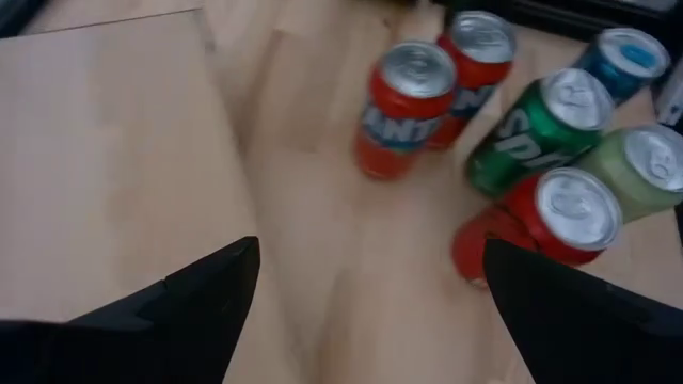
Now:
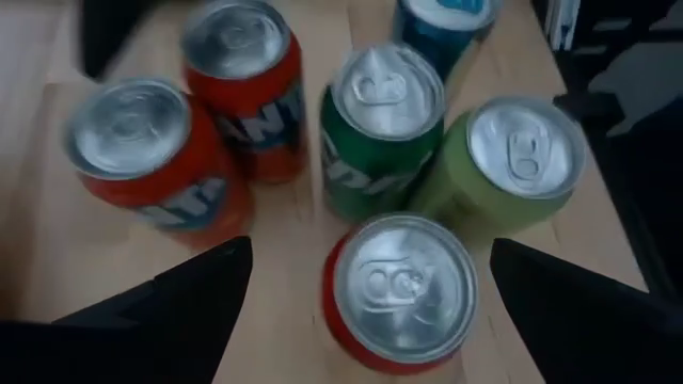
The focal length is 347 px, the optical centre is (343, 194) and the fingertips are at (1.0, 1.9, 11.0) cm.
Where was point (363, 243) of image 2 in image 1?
[551, 180]
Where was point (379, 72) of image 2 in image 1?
[576, 84]
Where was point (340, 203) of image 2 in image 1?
[488, 171]
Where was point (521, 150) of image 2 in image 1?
[658, 160]
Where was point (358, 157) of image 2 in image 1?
[541, 134]
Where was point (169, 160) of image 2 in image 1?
[432, 95]
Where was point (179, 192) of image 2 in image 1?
[417, 119]
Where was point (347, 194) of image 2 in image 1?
[503, 164]
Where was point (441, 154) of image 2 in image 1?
[596, 149]
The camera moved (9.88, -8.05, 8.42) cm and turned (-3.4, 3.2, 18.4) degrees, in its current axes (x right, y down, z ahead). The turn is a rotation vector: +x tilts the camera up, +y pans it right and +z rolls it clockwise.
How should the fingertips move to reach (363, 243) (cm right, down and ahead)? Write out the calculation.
Same point in image 1: (551, 180)
Lens distortion: small
With the camera's turn undone = (551, 180) rotated by (3.4, -3.2, -18.4) degrees = (510, 100)
Shift in x = 510 - 363 = 147 px
Pixels from centre = 510 - 343 = 167 px
Depth = (focal length * move right - pixels from centre * move ahead) / shift = (347 * 9.88 - 167 * 8.42) / 147 = (3428.36 - 1406.14) / 147 = 2022.22 / 147 = 13.8 cm
Right of the camera = (x - centre x) * depth / focal length = (363 - 343) * 13.8 / 347 = 0.8 cm
Down from the camera = (y - centre y) * depth / focal length = (243 - 194) * 13.8 / 347 = 1.9 cm
Offset = (right, down, depth) - fingertips = (0.8, 1.9, 13.8) - (1.0, 1.9, 11.0) = (-0.2, 0.0, 2.8) cm
Between the fingers? no
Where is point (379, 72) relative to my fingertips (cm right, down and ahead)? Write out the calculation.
Same point in image 1: (576, 84)
Lens distortion: small
With the camera's turn undone = (576, 84) rotated by (3.4, -3.2, -18.4) degrees = (506, 0)
Shift in x = 506 - 379 = 127 px
Pixels from centre = 506 - 343 = 163 px
Depth = (focal length * move right - pixels from centre * move ahead) / shift = (347 * 9.88 - 163 * 8.42) / 127 = (3428.36 - 1372.46) / 127 = 2055.9 / 127 = 16.2 cm
Right of the camera = (x - centre x) * depth / focal length = (379 - 343) * 16.2 / 347 = 1.7 cm
Down from the camera = (y - centre y) * depth / focal length = (72 - 194) * 16.2 / 347 = -5.7 cm
Offset = (right, down, depth) - fingertips = (1.7, -5.7, 16.2) - (1.0, 1.9, 11.0) = (0.7, -7.6, 5.2) cm
Between the fingers? no
